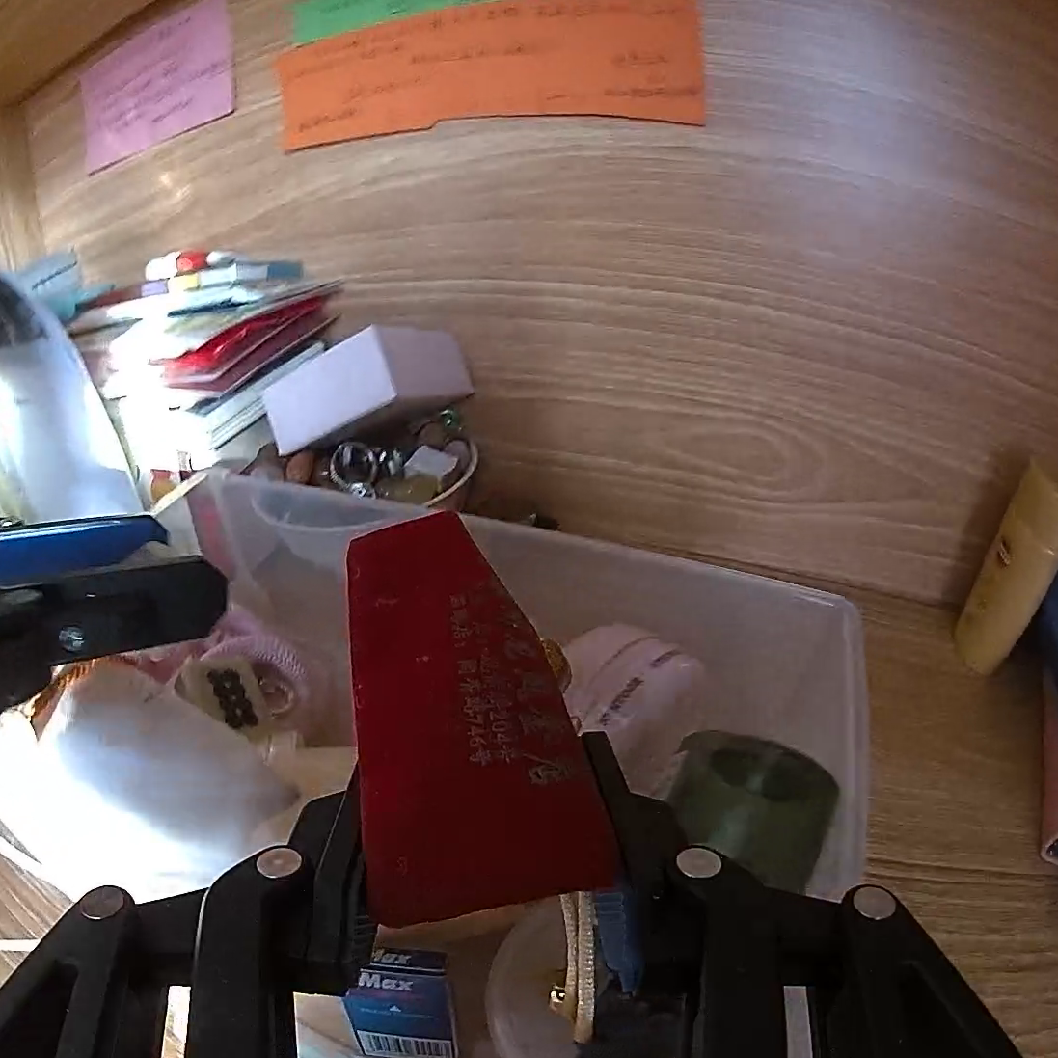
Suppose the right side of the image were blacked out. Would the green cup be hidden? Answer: yes
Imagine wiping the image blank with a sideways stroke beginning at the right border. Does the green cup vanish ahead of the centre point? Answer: yes
